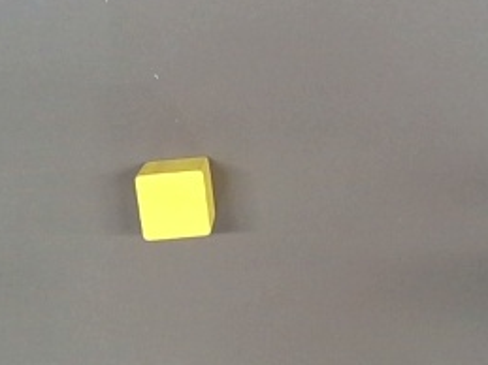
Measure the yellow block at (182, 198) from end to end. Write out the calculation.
Physical size: about 5.6 cm
Edge pixels: (135, 203), (214, 195)
Apparent size = sqrt((214 - 135)^2 + (203 - 195)^2) = 79 px
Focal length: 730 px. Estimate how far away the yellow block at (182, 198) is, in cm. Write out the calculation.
Distance = focal length * physical size / apparent size = 730 * 5.6 / 79 = 51.7 cm
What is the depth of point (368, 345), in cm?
61.1
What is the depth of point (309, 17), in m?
0.543
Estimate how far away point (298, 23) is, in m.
0.544
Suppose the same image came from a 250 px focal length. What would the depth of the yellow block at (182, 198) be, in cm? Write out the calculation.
Distance = focal length * physical size / apparent size = 250 * 5.6 / 79 = 17.7 cm
